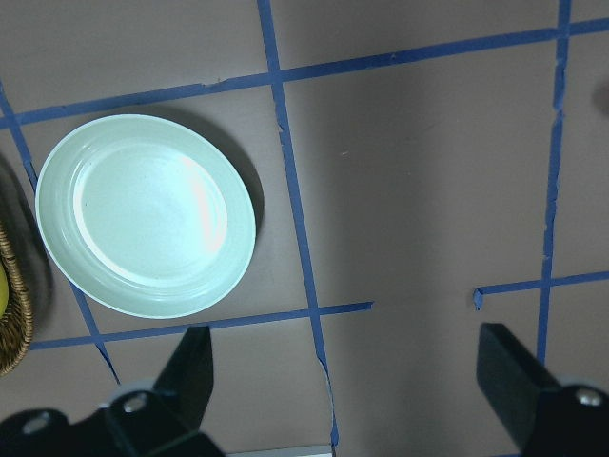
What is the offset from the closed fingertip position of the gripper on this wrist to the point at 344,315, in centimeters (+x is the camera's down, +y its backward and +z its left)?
(5.4, -30.7, -2.3)

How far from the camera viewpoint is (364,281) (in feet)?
1.478

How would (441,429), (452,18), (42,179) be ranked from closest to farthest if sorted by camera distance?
1. (452,18)
2. (42,179)
3. (441,429)

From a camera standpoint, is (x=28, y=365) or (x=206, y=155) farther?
(x=28, y=365)

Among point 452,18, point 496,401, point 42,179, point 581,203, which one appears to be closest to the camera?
point 496,401

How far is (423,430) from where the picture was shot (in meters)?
0.531

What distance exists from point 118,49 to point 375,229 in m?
0.274

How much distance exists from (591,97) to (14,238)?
54.7 cm

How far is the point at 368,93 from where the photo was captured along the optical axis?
380 mm

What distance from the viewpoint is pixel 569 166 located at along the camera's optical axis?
15.89 inches

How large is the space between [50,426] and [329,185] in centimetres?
33.7

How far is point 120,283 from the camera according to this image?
43.8cm

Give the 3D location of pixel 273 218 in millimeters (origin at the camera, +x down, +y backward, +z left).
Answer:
(-8, -424, 36)

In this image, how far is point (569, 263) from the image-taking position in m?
0.442

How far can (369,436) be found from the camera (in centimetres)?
53.5

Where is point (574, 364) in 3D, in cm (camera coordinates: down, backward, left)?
(15.1, -49.1, -29.0)

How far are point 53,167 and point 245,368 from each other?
28.0cm

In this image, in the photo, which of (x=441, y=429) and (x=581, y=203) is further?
(x=441, y=429)

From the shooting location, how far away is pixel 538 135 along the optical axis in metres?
0.393

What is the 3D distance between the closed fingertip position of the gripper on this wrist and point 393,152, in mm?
269

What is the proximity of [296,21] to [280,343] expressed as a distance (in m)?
0.316

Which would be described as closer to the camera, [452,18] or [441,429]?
[452,18]

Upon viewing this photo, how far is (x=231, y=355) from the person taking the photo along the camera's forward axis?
488 millimetres

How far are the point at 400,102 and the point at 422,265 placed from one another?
0.161 meters

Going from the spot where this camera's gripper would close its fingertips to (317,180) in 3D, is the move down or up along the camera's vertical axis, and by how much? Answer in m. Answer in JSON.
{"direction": "up", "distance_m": 0.082}

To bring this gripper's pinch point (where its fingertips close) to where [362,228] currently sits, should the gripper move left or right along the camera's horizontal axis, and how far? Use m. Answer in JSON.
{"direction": "right", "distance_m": 0.037}

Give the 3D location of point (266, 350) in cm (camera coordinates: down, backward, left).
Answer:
(13.4, -48.5, 4.9)
